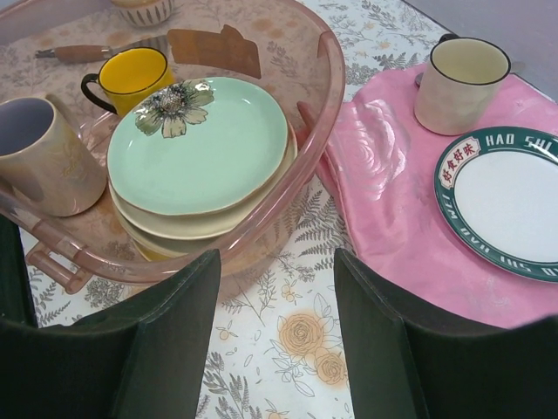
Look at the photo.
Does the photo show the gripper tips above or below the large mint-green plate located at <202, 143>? below
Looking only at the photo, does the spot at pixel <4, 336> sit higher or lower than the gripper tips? lower
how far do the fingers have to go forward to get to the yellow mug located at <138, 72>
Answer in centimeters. 34.2
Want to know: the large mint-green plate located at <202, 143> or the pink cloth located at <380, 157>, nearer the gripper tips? large mint-green plate
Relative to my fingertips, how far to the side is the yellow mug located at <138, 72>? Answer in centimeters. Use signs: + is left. 18.3
